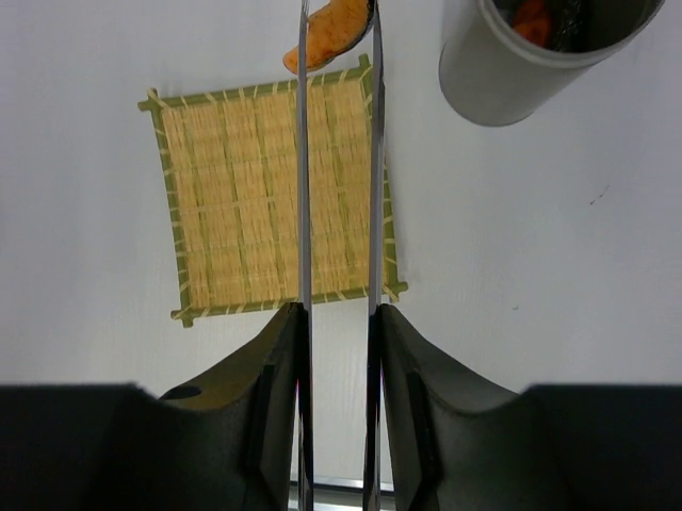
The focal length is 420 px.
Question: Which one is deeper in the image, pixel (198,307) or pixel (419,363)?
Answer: Pixel (198,307)

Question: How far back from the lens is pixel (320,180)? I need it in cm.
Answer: About 39.6 centimeters

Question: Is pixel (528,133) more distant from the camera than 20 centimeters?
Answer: Yes

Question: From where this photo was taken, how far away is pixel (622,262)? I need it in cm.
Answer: About 38.9 centimeters

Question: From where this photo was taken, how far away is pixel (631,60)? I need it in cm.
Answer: About 37.7 centimeters

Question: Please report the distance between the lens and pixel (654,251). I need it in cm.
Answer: About 38.7 centimeters

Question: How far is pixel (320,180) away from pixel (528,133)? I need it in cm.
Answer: About 19.9 centimeters

